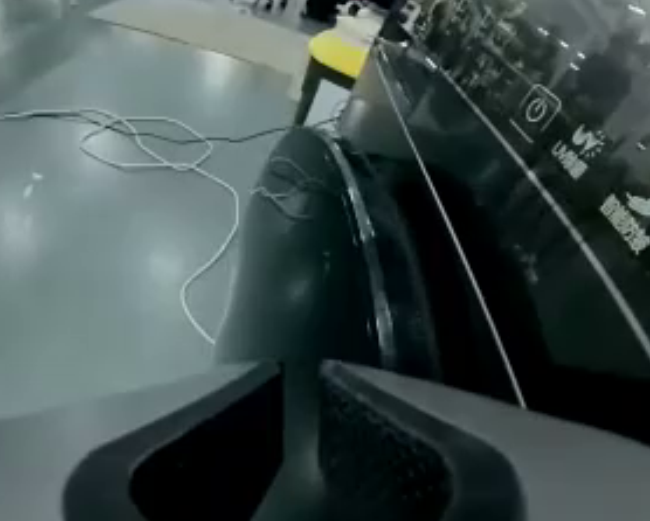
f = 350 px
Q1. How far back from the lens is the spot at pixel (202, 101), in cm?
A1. I'd say 144.0 centimetres.

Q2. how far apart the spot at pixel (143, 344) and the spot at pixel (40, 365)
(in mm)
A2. Approximately 230 millimetres.

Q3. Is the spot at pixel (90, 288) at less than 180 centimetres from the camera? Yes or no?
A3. Yes

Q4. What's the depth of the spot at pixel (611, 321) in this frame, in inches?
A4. Looks like 3.1 inches.

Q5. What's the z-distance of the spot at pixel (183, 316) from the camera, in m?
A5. Estimated at 0.835 metres.

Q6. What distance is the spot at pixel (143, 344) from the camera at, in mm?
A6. Close to 756 millimetres.

